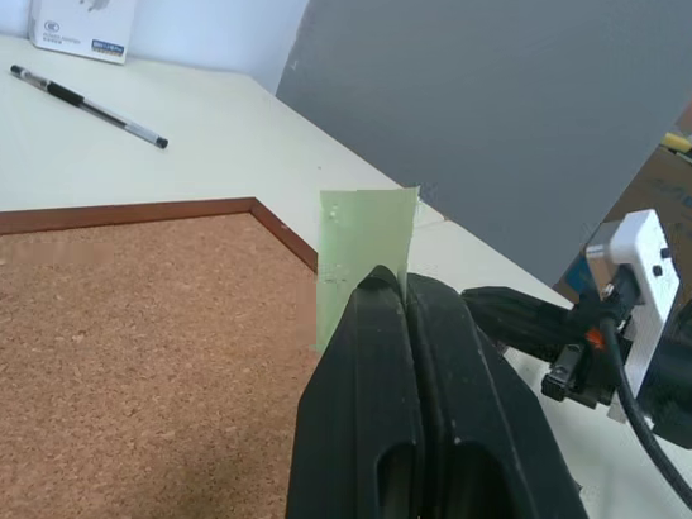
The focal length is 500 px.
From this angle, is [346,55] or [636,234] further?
[346,55]

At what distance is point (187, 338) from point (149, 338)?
0.058ft

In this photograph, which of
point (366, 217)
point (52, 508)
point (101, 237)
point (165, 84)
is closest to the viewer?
point (366, 217)

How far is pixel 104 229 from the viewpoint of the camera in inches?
11.30

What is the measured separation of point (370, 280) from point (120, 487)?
0.449ft

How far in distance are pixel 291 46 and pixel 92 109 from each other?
1.475 feet

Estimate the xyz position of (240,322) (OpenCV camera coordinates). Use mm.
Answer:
(-56, 34, 270)

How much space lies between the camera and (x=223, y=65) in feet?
2.39

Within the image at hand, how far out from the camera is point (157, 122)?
0.48m

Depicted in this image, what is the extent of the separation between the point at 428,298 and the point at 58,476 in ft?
0.50

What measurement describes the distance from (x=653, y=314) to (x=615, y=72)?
0.55 metres

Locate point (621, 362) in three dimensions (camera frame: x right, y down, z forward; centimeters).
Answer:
(13.6, 5.1, 24.2)

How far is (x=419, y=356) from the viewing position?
70mm

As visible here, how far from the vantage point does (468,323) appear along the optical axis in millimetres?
76

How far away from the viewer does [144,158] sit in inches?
16.07

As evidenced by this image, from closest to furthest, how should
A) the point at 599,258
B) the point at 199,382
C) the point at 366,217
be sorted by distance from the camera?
the point at 366,217 < the point at 199,382 < the point at 599,258

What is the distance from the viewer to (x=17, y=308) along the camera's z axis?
21.6 cm

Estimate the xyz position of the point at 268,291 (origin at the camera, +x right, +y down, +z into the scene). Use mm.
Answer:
(-46, 19, 303)

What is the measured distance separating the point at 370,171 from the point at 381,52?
9.26 inches

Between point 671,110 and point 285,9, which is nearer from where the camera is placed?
point 671,110

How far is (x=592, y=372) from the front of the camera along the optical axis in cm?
26.6

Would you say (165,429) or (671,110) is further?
(671,110)

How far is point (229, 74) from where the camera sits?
752mm
